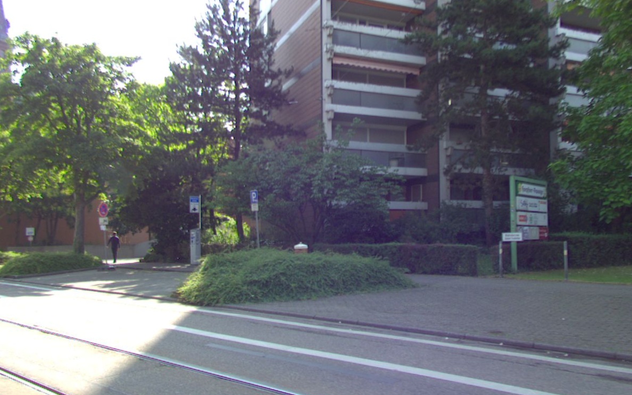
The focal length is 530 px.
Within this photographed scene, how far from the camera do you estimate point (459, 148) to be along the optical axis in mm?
25779

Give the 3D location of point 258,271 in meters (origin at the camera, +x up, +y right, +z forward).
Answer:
(-1.65, -1.32, 12.07)

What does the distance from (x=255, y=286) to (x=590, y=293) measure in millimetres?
7181

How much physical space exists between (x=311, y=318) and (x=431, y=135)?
762 inches

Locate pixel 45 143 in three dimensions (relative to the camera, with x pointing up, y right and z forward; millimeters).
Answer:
(1972, -10339, 20234)

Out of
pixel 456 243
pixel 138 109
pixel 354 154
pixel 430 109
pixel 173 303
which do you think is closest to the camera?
pixel 173 303

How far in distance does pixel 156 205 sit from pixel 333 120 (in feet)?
31.5

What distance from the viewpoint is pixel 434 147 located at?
82.8 ft

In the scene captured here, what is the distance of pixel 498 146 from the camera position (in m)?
24.8

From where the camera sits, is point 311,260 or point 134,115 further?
point 134,115

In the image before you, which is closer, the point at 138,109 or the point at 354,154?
the point at 354,154

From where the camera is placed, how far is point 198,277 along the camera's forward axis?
18.1 meters

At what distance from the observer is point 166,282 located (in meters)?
16.6

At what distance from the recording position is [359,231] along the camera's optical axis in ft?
69.6

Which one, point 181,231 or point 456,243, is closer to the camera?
point 456,243

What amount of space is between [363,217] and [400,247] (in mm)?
3357

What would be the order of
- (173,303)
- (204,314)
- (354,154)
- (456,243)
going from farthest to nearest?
(354,154) → (456,243) → (173,303) → (204,314)

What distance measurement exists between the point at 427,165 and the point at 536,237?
582cm

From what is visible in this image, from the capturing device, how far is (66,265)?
66.8 feet

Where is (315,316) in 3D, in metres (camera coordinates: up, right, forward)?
(-2.17, -0.02, 9.85)

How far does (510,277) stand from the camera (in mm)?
15186

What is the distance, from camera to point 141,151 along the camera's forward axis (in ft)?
80.2

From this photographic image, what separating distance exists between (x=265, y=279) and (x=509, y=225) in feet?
43.6
